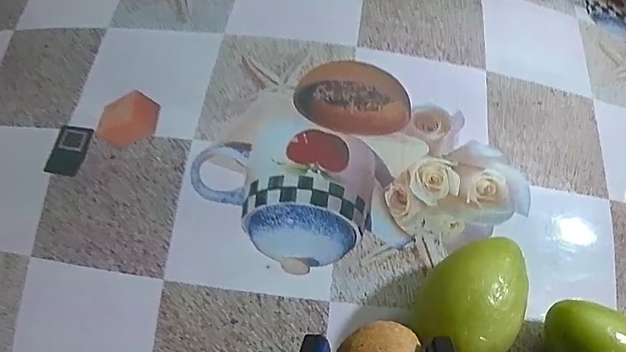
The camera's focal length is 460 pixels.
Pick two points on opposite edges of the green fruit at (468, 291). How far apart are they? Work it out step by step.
Actual size ~ 3.7 cm
Opposite edges: (433, 269), (520, 325)
Apparent size = sqrt((520 - 433)**2 + (325 - 269)**2) = 103 px
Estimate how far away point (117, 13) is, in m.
0.20
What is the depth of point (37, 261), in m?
0.16
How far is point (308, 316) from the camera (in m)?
0.17
